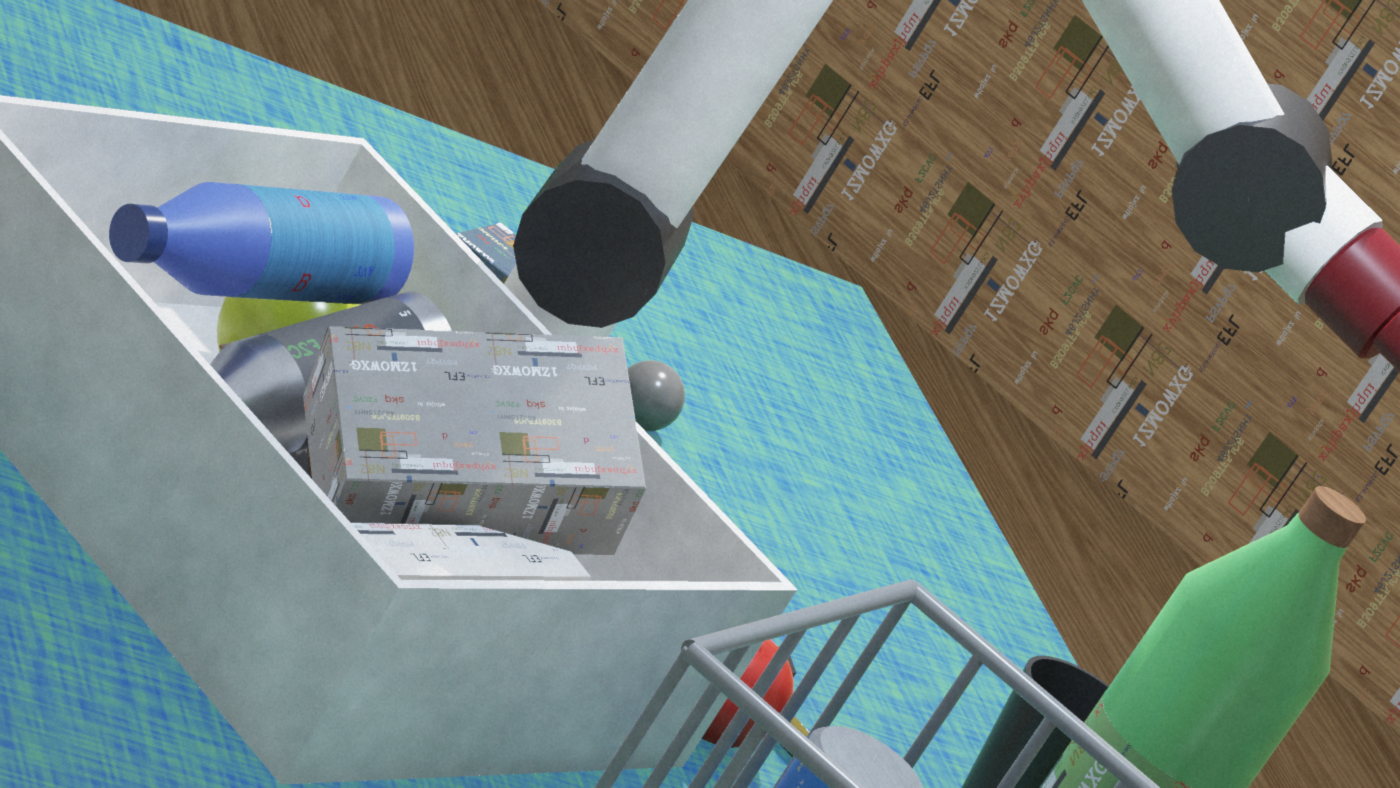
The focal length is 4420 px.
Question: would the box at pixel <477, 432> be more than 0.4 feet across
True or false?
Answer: False.

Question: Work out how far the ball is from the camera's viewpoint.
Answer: 8.7 feet.

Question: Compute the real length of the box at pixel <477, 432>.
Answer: 0.5 feet.

